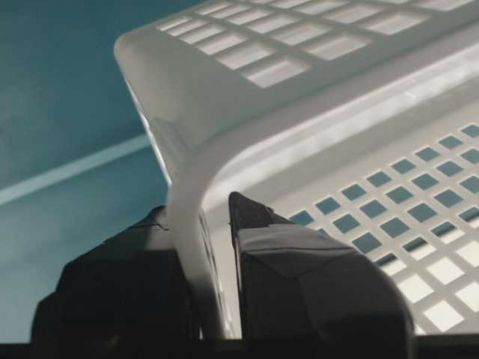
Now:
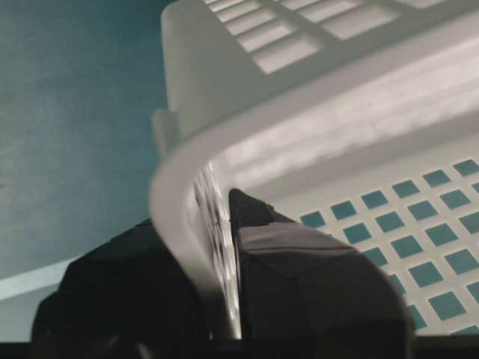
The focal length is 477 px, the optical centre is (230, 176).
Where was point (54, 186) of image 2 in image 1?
[18, 135]
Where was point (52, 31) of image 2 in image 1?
[17, 56]
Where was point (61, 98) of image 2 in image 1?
[22, 88]
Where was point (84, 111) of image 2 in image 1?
[33, 95]
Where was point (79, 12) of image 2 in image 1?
[30, 46]
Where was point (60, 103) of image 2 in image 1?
[21, 91]
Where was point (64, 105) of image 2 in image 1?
[23, 92]
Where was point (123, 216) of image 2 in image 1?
[56, 151]
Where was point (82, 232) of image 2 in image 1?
[34, 162]
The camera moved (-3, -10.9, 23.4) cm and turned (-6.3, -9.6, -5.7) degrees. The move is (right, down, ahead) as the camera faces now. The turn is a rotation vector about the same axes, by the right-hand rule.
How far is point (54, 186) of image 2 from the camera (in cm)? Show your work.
Match in image 1: (18, 135)
Lens distortion: small
Without the rotation = (18, 135) rotated by (6.3, 9.6, 5.7) degrees = (112, 69)
Shift in y = 69 - 186 = -117 px
Pixels from centre = 69 - 176 = -107 px
Depth = (focal length * move down - pixels from centre * move ahead) / shift = (477 * (-10.9) - (-107) * 23.4) / (-117) = (-5199.3 - (-2503.8)) / (-117) = -2695.5 / (-117) = 23.0 cm
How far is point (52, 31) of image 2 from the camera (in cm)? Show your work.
Match in image 1: (17, 56)
Lens distortion: small
Without the rotation = (17, 56) rotated by (6.3, 9.6, 5.7) degrees = (116, -10)
Shift in x = 116 - 52 = 64 px
Pixels from centre = 116 - 230 = -114 px
Depth = (focal length * move right - pixels from centre * move ahead) / shift = (477 * (-3) - (-114) * 23.4) / 64 = (-1431 - (-2667.6)) / 64 = 1236.6 / 64 = 19.3 cm
